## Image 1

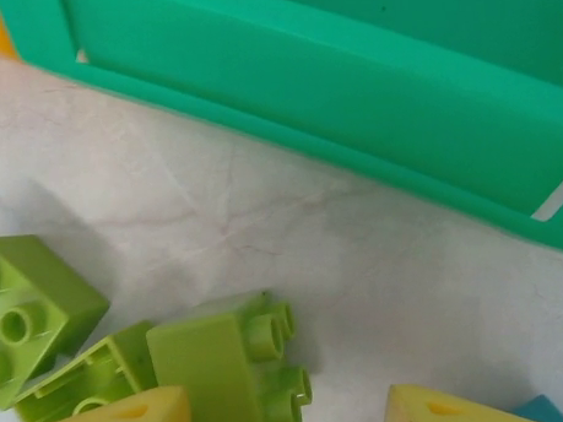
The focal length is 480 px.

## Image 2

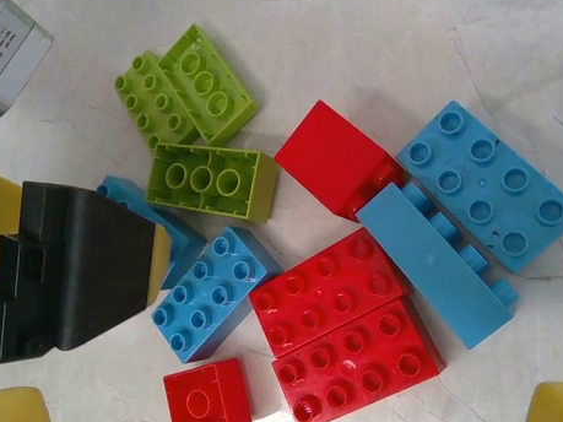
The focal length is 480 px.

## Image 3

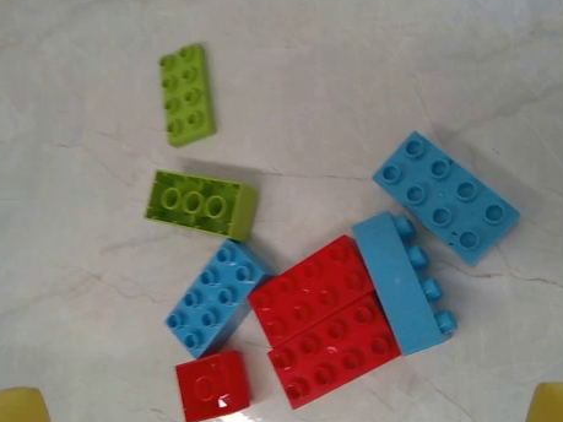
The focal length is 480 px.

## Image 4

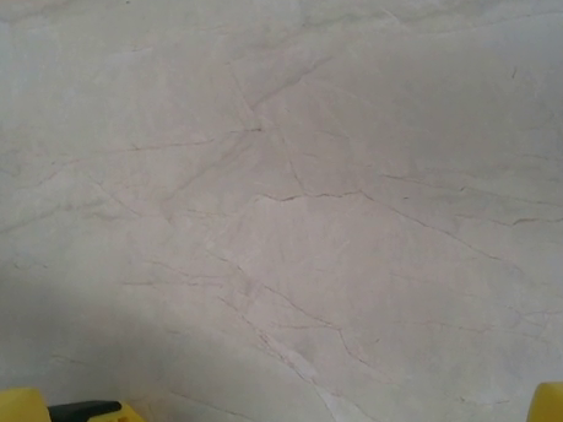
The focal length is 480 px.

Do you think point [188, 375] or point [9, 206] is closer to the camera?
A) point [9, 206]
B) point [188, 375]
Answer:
B
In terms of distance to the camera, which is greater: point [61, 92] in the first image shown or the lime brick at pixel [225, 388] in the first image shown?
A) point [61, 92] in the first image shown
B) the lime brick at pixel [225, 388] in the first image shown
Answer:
A
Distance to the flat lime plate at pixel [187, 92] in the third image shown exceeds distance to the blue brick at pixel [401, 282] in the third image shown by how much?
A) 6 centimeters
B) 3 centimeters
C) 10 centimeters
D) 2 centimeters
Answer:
C
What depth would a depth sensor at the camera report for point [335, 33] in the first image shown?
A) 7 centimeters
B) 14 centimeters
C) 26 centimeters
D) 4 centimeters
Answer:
A
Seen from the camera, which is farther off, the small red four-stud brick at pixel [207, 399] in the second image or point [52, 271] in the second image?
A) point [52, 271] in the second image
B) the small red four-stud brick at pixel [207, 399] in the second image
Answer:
B
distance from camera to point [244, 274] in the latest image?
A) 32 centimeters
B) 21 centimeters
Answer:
A
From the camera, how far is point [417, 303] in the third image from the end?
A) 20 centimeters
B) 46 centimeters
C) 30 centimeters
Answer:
A
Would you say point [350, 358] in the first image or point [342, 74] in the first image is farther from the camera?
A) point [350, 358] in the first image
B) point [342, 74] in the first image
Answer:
A
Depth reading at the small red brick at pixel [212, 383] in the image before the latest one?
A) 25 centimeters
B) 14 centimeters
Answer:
A
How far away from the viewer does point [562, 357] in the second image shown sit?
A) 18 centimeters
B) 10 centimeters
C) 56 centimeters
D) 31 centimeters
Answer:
A
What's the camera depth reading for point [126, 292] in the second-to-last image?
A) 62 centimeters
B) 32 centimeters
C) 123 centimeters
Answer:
B
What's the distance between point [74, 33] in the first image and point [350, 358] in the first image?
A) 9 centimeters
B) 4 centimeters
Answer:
A
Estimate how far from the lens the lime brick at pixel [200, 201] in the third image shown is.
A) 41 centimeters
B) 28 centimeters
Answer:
B
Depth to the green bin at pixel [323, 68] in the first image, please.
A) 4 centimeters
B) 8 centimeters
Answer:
B
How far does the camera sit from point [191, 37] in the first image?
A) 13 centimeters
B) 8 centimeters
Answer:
B
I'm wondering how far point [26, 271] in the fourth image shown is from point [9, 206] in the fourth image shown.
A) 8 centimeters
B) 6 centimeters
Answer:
B
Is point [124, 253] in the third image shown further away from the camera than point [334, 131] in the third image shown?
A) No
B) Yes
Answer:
B
